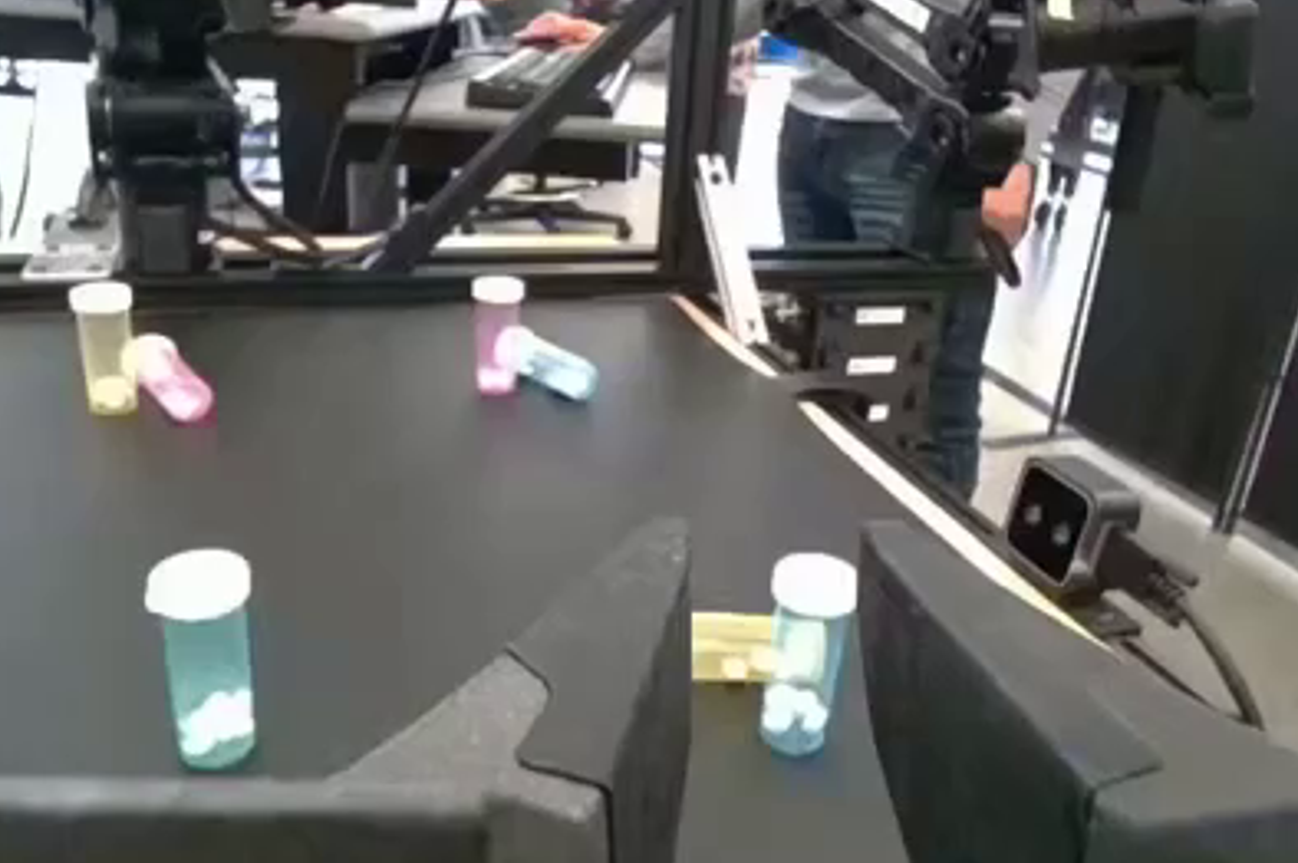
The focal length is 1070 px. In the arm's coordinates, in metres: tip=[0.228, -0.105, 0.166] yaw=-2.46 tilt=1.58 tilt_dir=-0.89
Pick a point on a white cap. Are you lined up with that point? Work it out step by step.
White cap: pixel (199, 581)
Spot straight below the gripper: below the image
Gap right in the image ≈ -0.138 m
Gap up in the image ≈ 0.171 m
Image right, in the arm's axes = (cos(yaw), sin(yaw)) = (cos(-2.46), sin(-2.46)) = (-0.777, -0.630)
Image up, in the arm's axes = (-sin(yaw), cos(yaw)) = (0.630, -0.777)
Move = gap right * image right + gap up * image up = -0.138 * (-0.777, -0.630) + 0.171 * (0.630, -0.777) = (0.215, -0.046) m
New position = tip + move = (0.228, -0.105) + (0.215, -0.046) = (0.443, -0.151) m
Distance to move = sqrt(0.215^2 + (-0.046)^2) = 0.220 m
Lined up (within 0.02 m)? 0.220 >= 0.02, so no
